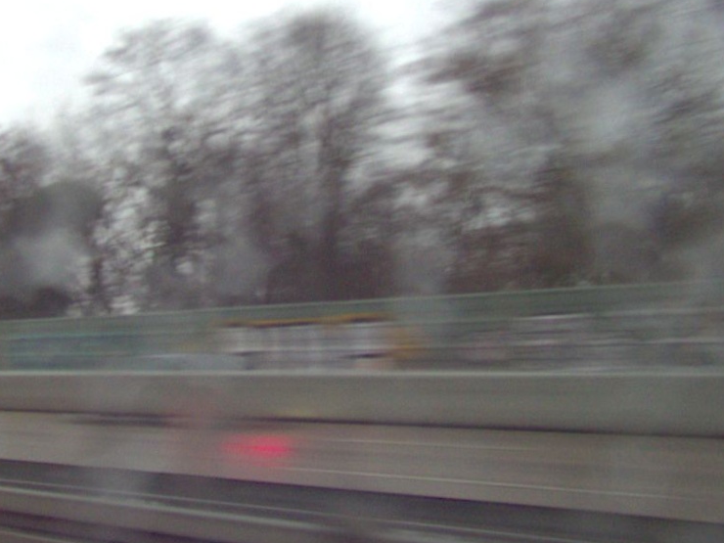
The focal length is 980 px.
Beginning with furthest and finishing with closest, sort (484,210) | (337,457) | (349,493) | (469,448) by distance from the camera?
(484,210), (349,493), (337,457), (469,448)

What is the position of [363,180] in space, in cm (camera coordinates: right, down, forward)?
(-5, -213, 2433)

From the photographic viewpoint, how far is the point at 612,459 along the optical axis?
318 centimetres

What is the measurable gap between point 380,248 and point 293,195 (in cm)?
272

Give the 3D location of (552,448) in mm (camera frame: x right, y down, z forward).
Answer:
(579, 539, 3178)

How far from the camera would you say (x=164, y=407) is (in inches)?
156

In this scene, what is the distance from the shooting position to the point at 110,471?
461 inches

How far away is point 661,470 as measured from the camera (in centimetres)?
295

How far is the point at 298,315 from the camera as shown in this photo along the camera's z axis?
2264cm

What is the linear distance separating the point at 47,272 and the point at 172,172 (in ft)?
30.3

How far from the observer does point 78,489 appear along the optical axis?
9.68m

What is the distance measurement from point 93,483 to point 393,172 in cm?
1505

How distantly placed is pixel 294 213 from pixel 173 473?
624 inches

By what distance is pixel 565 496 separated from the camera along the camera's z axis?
3408mm

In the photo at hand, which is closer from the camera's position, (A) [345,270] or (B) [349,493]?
(B) [349,493]

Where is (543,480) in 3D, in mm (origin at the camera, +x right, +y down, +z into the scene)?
(562, 648, 3218)

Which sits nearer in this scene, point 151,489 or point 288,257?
point 151,489

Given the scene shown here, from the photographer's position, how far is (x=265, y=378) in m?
3.70

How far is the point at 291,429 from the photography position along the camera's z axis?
144 inches

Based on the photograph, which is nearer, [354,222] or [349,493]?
[349,493]

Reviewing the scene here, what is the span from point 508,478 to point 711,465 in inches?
22.7

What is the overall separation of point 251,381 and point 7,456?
435 inches

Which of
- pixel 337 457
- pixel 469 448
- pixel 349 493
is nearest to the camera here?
pixel 469 448
